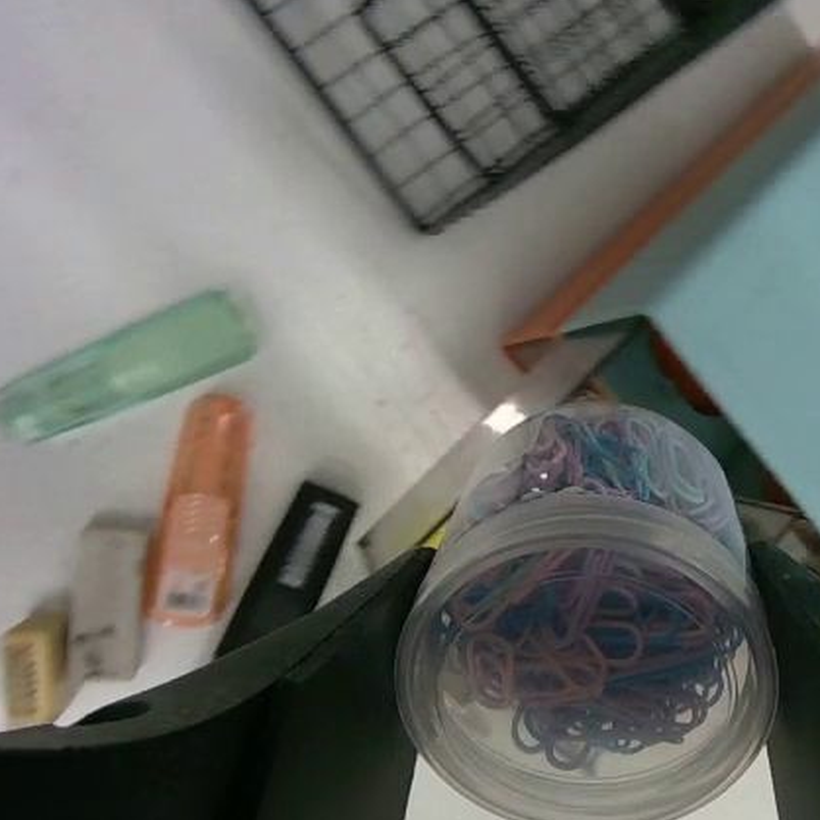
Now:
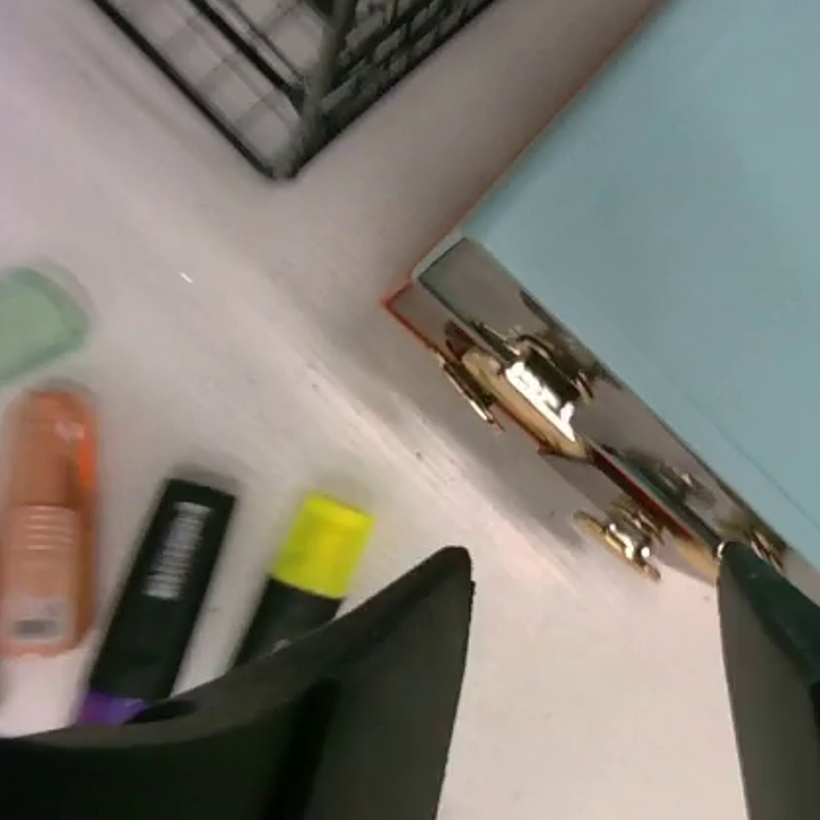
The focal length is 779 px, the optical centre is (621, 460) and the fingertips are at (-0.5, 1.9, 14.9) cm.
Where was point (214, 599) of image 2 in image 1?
[329, 590]
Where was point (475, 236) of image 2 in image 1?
[650, 315]
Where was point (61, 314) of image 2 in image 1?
[237, 331]
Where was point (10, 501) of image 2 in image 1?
[177, 488]
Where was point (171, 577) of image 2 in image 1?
[298, 568]
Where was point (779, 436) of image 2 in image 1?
out of view
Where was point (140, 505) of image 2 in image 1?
[278, 502]
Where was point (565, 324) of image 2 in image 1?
[707, 388]
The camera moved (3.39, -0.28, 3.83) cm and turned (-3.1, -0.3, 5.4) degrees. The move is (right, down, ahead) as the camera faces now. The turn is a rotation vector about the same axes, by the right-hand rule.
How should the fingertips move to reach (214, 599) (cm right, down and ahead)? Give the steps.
Same point in image 1: (329, 590)
Lens distortion: small
Corrected for the turn = (329, 590) rotated by (3.1, 0.3, -5.4) degrees = (347, 573)
Shift in x = 347 - 214 = 133 px
Pixels from centre = 347 - 621 = -274 px
Depth = (focal length · move right - pixels from centre · move ahead) / shift = (779 · 3.39 - (-274) · 3.83) / 133 = (2640.81 - (-1049.42)) / 133 = 3690.23 / 133 = 27.7 cm
Right of the camera ≈ -14.7 cm
Down from the camera ≈ 5.0 cm
Offset = (right, down, depth) - fingertips = (-14.7, 5.0, 27.7) - (-0.5, 1.9, 14.9) = (-14.2, 3.1, 12.8) cm
Would the fingertips close on that exact spot? no
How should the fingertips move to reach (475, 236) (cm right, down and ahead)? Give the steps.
Same point in image 1: (650, 315)
Lens distortion: small
Corrected for the turn = (650, 315) rotated by (3.1, 0.3, -5.4) degrees = (639, 269)
Shift in x = 639 - 475 = 164 px
Pixels from centre = 639 - 621 = 18 px
Depth = (focal length · move right - pixels from centre · move ahead) / shift = (779 · 3.39 - 18 · 3.83) / 164 = (2640.81 - 68.94) / 164 = 2571.87 / 164 = 15.7 cm
Right of the camera = (x - centre x) · depth / focal length = (475 - 621) · 15.7 / 779 = -2.9 cm
Down from the camera = (y - centre y) · depth / focal length = (236 - 460) · 15.7 / 779 = -4.5 cm
Offset = (right, down, depth) - fingertips = (-2.9, -4.5, 15.7) - (-0.5, 1.9, 14.9) = (-2.4, -6.4, 0.8) cm
Would the fingertips close on that exact spot? no
